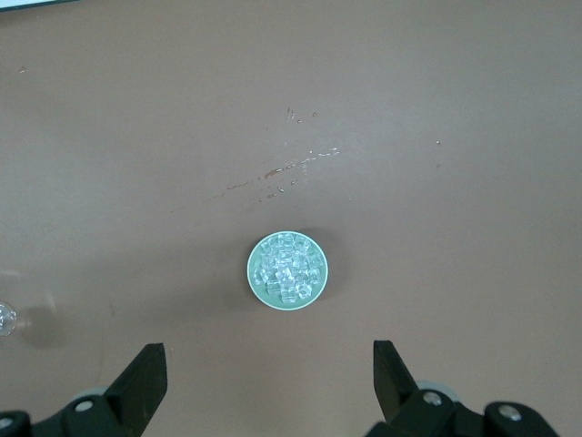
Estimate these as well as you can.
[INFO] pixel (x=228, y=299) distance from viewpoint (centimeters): 64.6
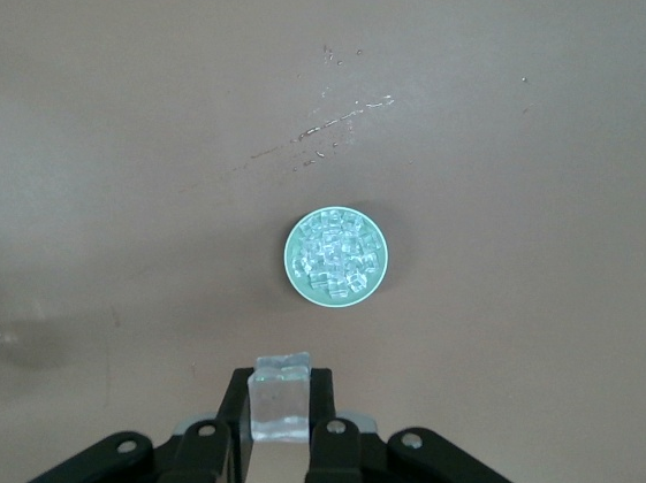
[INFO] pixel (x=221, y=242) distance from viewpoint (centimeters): 63.1
